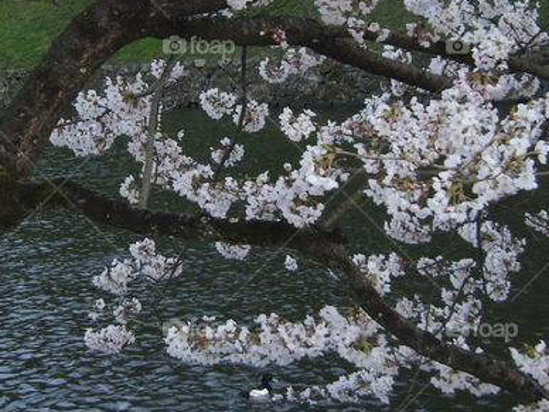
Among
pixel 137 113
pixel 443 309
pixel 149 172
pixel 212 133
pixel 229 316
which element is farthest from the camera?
pixel 212 133

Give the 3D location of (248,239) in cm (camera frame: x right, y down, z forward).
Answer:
(-14, 17, 555)

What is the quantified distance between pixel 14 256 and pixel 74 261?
1.24 m

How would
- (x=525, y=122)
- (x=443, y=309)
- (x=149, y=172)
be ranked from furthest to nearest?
(x=443, y=309) > (x=149, y=172) > (x=525, y=122)

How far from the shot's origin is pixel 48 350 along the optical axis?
547 inches

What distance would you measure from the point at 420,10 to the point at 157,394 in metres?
5.28

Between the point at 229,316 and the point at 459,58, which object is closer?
the point at 459,58

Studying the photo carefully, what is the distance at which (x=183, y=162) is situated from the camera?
9.17 m

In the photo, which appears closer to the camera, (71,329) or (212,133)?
(71,329)

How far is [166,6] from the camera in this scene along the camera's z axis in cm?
536

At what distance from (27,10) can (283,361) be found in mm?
31499

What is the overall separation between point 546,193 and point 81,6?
1994 cm

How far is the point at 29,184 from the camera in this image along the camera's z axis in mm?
5346

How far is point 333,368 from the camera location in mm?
12819

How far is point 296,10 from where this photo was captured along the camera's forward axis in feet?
99.7

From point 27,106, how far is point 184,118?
22.8 m

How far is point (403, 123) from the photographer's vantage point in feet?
16.0

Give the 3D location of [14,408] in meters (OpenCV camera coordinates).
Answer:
(-3.02, 2.35, 12.30)

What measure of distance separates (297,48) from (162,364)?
529 cm

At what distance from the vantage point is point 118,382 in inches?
505

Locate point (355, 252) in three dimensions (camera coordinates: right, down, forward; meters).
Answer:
(1.16, 0.66, 15.60)

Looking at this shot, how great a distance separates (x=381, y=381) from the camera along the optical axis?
8996mm

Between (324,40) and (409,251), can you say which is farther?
(409,251)
